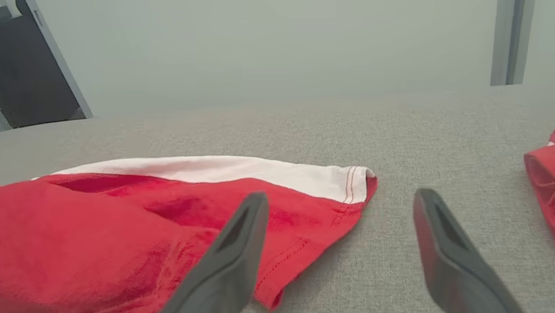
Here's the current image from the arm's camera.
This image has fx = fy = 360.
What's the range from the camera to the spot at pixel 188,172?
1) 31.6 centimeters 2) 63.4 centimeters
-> 1)
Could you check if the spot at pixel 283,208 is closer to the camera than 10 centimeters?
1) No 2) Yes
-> 1)
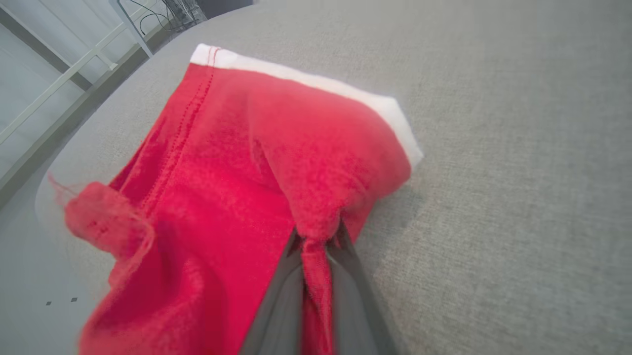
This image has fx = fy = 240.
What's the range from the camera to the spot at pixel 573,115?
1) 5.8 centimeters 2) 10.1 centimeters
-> 2)
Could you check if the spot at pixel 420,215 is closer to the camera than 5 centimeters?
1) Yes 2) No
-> 2)
